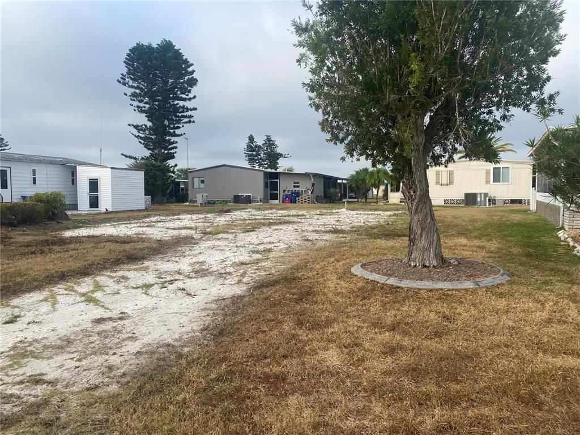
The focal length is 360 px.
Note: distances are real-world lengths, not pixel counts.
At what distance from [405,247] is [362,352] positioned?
553cm

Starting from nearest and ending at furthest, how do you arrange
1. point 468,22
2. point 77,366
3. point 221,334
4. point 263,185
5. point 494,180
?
point 77,366 < point 221,334 < point 468,22 < point 494,180 < point 263,185

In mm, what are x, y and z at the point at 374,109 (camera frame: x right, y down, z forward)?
(1274, -1624, 5371)

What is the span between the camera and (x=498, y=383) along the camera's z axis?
8.06ft

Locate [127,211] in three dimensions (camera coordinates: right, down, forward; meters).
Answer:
(-10.04, -0.37, 22.00)

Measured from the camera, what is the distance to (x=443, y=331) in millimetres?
3385

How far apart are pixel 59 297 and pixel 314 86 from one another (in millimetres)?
4947

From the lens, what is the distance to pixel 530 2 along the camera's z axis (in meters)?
4.39

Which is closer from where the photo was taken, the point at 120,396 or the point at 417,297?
the point at 120,396

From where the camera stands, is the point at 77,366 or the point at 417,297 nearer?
the point at 77,366

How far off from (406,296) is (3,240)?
10.3m

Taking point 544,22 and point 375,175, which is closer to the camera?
point 544,22

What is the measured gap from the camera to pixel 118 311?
4340mm

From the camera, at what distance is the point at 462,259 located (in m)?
6.13

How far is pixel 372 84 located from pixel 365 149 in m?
1.07

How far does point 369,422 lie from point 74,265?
20.9 feet

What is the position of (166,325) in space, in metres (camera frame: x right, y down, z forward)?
(-1.32, 1.16, 3.83)

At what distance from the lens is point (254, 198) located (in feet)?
107

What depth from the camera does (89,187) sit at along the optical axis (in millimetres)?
21359

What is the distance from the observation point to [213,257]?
759cm

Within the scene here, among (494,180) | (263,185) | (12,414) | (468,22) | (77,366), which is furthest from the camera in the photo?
(263,185)

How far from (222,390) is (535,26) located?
17.8ft

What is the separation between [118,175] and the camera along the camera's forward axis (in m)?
21.2
